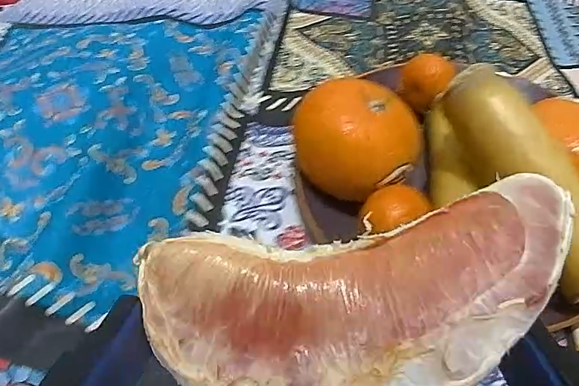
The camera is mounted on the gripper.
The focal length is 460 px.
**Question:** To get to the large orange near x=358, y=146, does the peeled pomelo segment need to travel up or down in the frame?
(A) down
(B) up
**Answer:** (B)

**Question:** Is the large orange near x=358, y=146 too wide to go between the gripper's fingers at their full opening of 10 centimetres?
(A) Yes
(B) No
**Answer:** (B)

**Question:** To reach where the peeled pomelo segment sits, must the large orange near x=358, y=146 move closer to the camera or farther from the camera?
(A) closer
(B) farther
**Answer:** (A)

